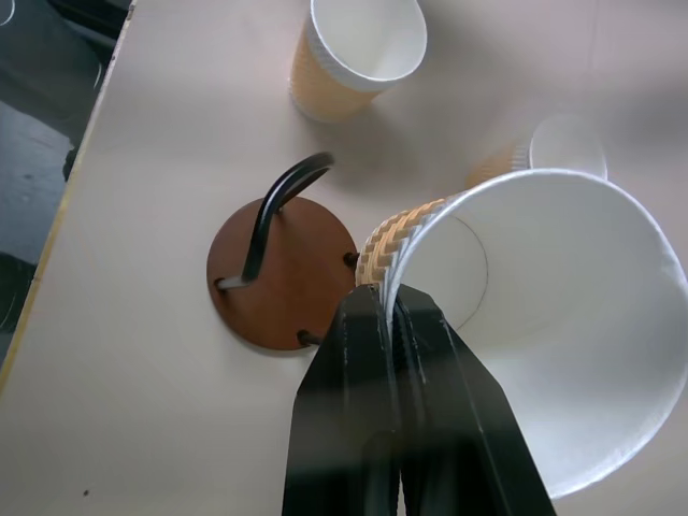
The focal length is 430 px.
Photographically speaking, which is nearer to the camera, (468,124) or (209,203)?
(209,203)

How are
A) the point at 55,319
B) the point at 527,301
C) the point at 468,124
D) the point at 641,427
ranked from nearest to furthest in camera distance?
the point at 641,427, the point at 527,301, the point at 55,319, the point at 468,124

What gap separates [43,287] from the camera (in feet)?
0.796

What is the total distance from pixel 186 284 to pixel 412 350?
0.226 m

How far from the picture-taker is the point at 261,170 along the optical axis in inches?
11.51

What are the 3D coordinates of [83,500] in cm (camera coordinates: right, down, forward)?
(-14.6, 13.9, 24.1)

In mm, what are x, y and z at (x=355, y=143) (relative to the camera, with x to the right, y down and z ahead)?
(13, -87, 320)

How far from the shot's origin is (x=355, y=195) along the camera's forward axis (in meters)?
0.316

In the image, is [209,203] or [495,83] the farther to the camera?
[495,83]

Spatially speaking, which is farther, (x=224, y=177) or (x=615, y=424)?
(x=224, y=177)

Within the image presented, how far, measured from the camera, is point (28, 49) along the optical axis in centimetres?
36.1

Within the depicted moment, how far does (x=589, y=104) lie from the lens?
1.391 ft

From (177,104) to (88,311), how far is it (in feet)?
0.465

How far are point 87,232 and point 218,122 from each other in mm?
109

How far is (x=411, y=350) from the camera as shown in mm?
69

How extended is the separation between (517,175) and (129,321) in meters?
0.244

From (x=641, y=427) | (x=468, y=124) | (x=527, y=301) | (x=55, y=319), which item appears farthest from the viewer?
(x=468, y=124)

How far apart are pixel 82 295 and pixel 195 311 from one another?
6.5 cm

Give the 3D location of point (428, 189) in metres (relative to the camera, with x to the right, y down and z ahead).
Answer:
(0.073, -0.055, 0.341)

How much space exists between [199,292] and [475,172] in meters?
0.231

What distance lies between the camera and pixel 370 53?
289 millimetres

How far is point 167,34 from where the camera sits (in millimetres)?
278

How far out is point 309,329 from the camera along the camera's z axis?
285mm
